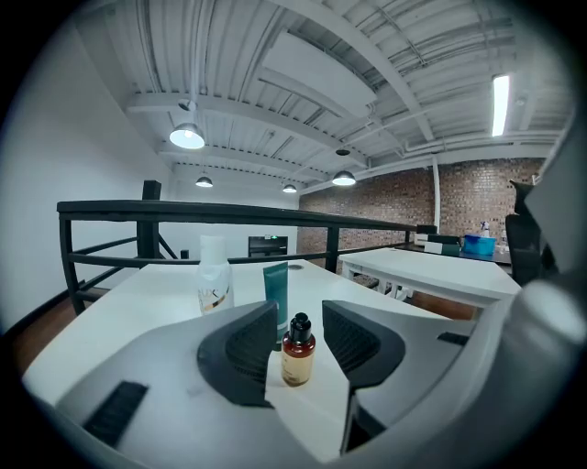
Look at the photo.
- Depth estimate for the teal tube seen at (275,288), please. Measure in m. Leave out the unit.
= 0.145
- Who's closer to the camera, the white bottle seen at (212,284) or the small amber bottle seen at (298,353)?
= small amber bottle
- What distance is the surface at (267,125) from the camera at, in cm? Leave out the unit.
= 218.4
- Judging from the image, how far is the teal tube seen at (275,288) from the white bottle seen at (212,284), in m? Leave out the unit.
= 0.066
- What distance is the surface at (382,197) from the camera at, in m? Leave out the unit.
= 3.464
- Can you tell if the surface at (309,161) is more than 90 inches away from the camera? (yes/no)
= yes
